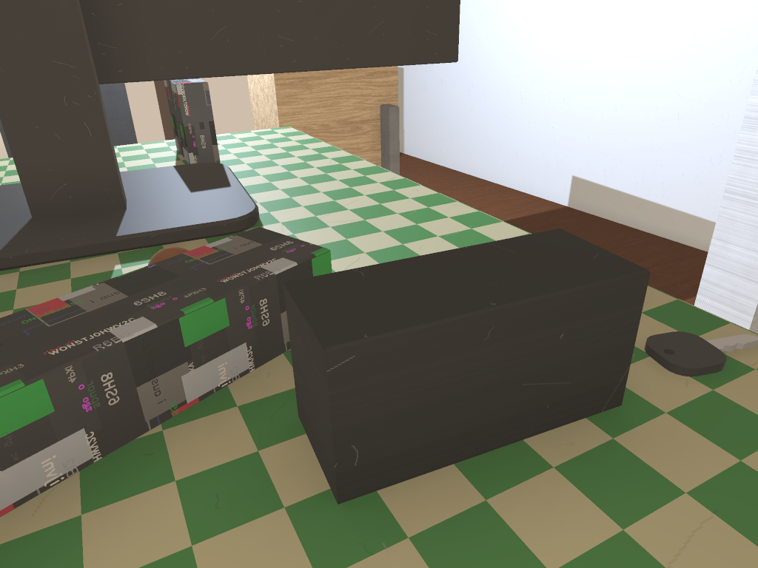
The z-distance from the camera to the surface at (725, 299) is 1184 millimetres.
The distance between the lens and the box at (192, 120) is 493 millimetres.
The range from the camera to the block at (458, 353) is 146 millimetres.
The real-world distance between the key at (693, 351) and the block at (458, 353) is approximately 118 millimetres.
Comparing the surface at (437, 272) and the key at (693, 351), the more distant object is the key at (693, 351).
The direct distance between the surface at (6, 261) and the surface at (334, 67) works out to 252 millimetres.
Between the surface at (6, 261) and the surface at (334, 67), the object deeper in the scene is the surface at (334, 67).
